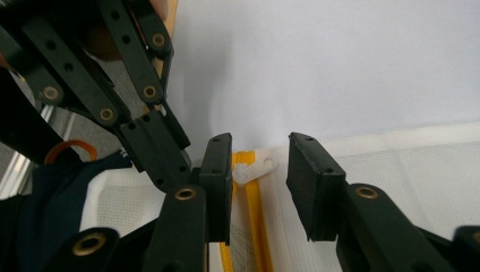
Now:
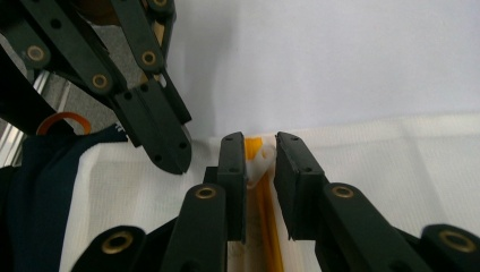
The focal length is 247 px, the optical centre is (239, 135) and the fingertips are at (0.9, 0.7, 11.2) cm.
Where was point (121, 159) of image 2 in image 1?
[127, 184]
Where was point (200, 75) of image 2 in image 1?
[198, 102]
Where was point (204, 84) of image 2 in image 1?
[202, 111]
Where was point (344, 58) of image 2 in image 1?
[333, 80]
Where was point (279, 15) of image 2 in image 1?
[269, 44]
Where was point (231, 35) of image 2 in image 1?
[226, 65]
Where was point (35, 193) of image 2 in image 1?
[44, 220]
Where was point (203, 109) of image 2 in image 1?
[202, 135]
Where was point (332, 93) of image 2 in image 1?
[324, 113]
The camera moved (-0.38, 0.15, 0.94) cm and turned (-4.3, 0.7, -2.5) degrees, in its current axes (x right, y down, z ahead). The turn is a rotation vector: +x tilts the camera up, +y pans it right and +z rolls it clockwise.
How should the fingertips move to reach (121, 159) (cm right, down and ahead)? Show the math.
Same point in image 1: (127, 184)
Lens distortion: small
Without the rotation = (127, 184) rotated by (4.3, -0.7, 2.5) degrees = (123, 160)
Shift in x = 123 − 121 = 2 px, too small to triangulate
Estimated depth ≈ 12.7 cm
Right of the camera = (x − centre x) × depth / focal length = (121 − 239) × 12.7 / 247 = -6.1 cm
Down from the camera = (y − centre y) × depth / focal length = (159 − 135) × 12.7 / 247 = 1.2 cm
From the fingertips = (right, down, depth) − fingertips = (-6.1, 1.2, 12.7) − (0.9, 0.7, 11.2) = (-7.0, 0.5, 1.5) cm
Would closing now pinch that exact spot? no
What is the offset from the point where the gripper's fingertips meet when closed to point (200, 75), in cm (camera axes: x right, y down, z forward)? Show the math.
Same point in image 1: (198, 102)
Lens distortion: small
Without the rotation = (198, 102) rotated by (4.3, -0.7, 2.5) degrees = (196, 81)
Shift in y = 81 − 75 = 6 px, too small to triangulate
Estimated depth ≈ 14.5 cm
Right of the camera = (x − centre x) × depth / focal length = (200 − 239) × 14.5 / 247 = -2.3 cm
Down from the camera = (y − centre y) × depth / focal length = (75 − 135) × 14.5 / 247 = -3.5 cm
From the fingertips = (right, down, depth) − fingertips = (-2.3, -3.5, 14.5) − (0.9, 0.7, 11.2) = (-3.2, -4.2, 3.3) cm
Would closing now pinch that exact spot? no
